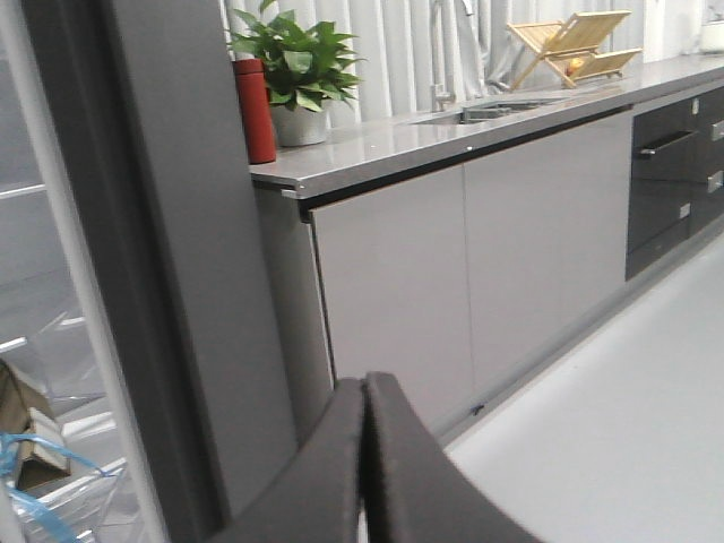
What is the distance between the camera and point column 448, row 291?
A: 0.9 m
B: 4.2 m
C: 2.5 m
D: 1.5 m
D: 1.5 m

What is the distance between the camera and point column 391, row 269?
A: 2.1 m
B: 1.3 m
B: 1.3 m

What is the distance between the camera and point column 360, row 247?
A: 0.7 m
B: 1.3 m
B: 1.3 m

What is the distance between the camera and point column 462, row 279?
A: 1.5 m
B: 3.7 m
C: 5.8 m
D: 2.4 m
A: 1.5 m

For this image, is point column 375, row 511 less than 0.1 m away from the camera?
A: Yes
B: No
A: Yes

Does point column 333, row 519 lie beyond 0.11 m of the camera?
A: No
B: Yes
A: No

